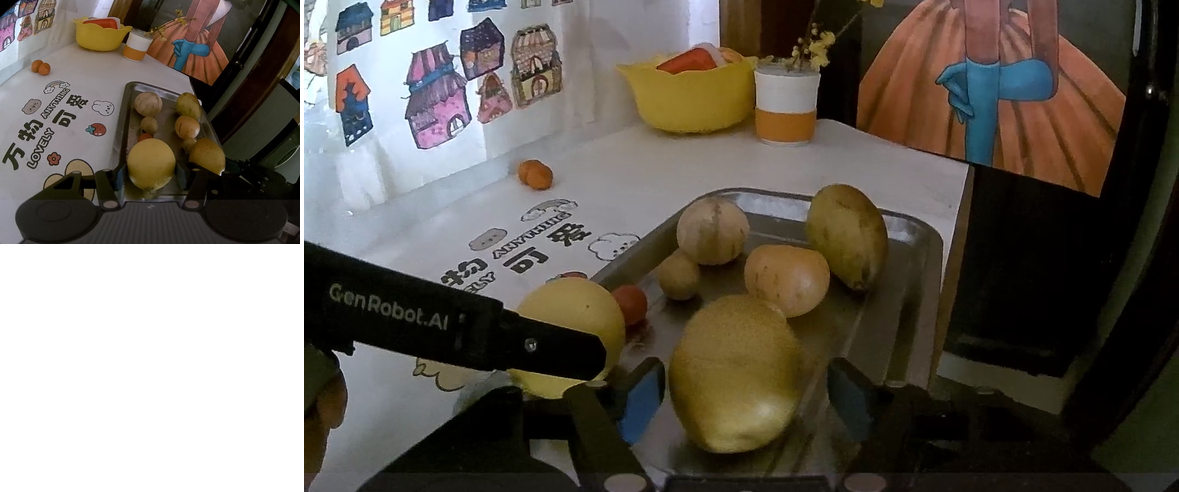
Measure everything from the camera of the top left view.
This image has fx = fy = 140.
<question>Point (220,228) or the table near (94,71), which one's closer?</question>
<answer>point (220,228)</answer>
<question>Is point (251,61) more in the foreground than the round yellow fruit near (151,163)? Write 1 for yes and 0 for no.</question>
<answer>0</answer>
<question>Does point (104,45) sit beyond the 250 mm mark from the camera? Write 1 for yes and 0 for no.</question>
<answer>1</answer>
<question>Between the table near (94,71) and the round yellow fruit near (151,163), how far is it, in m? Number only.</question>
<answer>0.286</answer>
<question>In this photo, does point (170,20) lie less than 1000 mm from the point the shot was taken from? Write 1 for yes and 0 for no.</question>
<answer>1</answer>
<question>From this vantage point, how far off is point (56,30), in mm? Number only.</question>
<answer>253</answer>
